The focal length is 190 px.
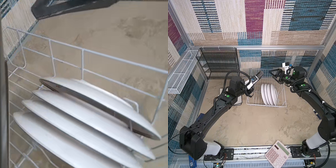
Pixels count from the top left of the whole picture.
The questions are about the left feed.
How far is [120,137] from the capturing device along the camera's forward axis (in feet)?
0.901

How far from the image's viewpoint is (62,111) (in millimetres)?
264

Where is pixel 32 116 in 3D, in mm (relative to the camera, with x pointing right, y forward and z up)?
(-68, 259, -43)

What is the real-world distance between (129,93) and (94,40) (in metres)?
0.189

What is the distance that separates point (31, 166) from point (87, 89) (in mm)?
224

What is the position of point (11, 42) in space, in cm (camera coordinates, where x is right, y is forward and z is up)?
(-24.1, 62.8, 13.7)

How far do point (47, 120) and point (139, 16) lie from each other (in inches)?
18.97

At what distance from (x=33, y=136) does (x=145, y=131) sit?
0.531 ft

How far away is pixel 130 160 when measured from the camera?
28.9 centimetres

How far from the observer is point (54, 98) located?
0.275m

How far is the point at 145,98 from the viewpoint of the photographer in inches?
19.01

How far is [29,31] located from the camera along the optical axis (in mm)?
696

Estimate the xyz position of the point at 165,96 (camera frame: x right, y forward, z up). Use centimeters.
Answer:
(14.7, 48.3, -2.3)

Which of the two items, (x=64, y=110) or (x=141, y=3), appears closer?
(x=64, y=110)

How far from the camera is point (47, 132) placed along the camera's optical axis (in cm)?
24.2

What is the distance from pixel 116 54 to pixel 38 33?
0.858 ft

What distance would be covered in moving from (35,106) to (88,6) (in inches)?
5.45

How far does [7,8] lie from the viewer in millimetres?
574

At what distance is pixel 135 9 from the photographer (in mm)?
663
